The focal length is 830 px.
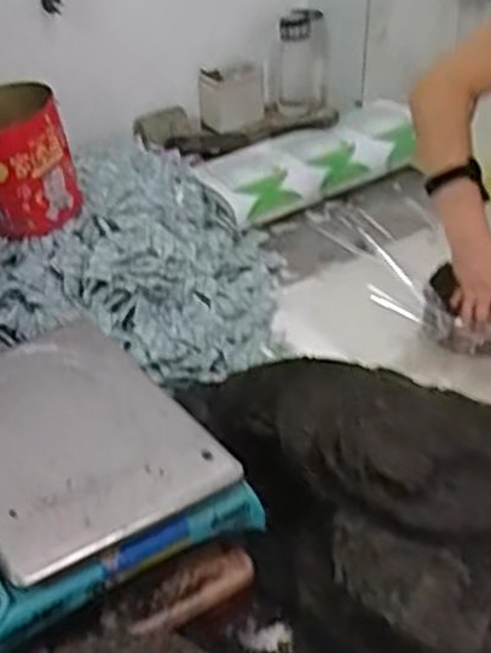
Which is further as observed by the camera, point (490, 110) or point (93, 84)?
point (490, 110)

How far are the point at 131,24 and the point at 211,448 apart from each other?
102.9 cm

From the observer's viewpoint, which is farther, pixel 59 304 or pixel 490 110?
pixel 490 110

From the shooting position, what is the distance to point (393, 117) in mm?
1598

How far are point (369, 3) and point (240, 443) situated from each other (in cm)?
102.7

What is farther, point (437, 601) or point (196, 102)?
point (196, 102)

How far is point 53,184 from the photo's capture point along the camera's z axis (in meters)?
1.19

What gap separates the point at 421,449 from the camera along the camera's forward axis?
78.9 centimetres

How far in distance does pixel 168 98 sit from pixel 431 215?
65.6 centimetres

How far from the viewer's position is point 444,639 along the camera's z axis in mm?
668

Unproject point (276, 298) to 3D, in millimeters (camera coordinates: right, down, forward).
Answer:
(43, -42, 1242)

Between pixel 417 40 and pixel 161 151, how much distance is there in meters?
0.56

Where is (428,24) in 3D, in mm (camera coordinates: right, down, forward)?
(349, -584, 1667)

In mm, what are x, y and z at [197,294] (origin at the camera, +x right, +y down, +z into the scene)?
(-70, -46, 1178)

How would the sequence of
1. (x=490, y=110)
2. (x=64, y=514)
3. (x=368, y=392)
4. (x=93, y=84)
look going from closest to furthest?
(x=64, y=514), (x=368, y=392), (x=93, y=84), (x=490, y=110)

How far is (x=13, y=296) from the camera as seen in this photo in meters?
1.14

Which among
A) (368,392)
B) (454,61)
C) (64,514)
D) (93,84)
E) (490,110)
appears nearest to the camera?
(64,514)

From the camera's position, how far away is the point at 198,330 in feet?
3.73

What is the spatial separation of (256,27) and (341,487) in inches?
46.49

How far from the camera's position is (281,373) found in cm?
97.9

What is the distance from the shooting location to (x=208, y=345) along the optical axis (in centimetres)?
112.3

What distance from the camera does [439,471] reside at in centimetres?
77.7

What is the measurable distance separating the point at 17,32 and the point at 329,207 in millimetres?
615
